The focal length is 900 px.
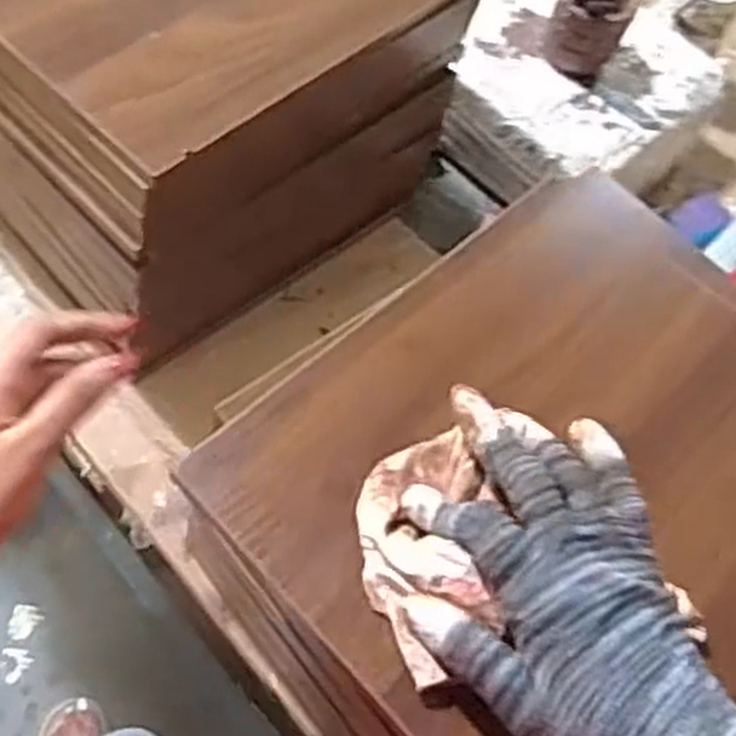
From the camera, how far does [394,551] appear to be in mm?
422

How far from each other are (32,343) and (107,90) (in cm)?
17.9

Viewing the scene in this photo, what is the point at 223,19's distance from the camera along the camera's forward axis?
1.865 ft

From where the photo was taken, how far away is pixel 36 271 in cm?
71.2

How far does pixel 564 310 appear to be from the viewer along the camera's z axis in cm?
53.2

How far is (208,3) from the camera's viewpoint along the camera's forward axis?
22.62 inches

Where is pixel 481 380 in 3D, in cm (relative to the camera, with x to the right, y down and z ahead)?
(5.8, 0.6, 49.7)

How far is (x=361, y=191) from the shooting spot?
734mm

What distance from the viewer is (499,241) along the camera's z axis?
56.0 centimetres

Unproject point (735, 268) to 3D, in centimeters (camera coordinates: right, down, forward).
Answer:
(29.5, -8.4, 78.4)

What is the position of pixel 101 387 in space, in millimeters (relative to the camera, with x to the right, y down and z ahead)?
(-131, 9, 425)

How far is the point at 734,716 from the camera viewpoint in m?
0.387

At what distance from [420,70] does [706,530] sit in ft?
1.252

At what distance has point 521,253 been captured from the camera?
1.813 ft

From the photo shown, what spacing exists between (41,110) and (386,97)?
0.258 metres

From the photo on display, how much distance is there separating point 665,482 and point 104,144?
0.360m

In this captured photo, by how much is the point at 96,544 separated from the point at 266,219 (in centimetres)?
95.0
